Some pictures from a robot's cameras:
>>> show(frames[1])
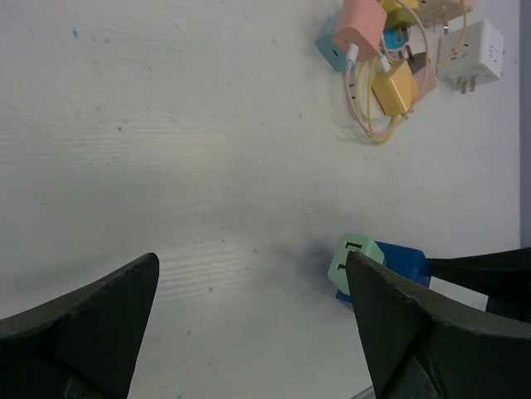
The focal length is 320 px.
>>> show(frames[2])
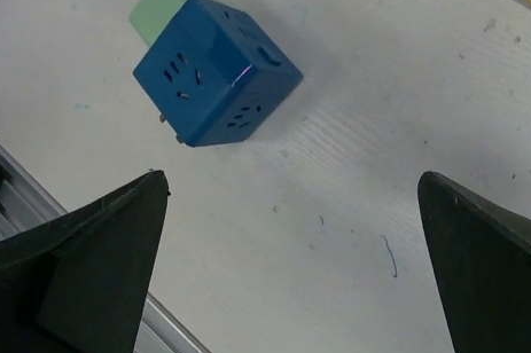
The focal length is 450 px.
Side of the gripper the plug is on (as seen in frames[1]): right
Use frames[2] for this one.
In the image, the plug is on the left.
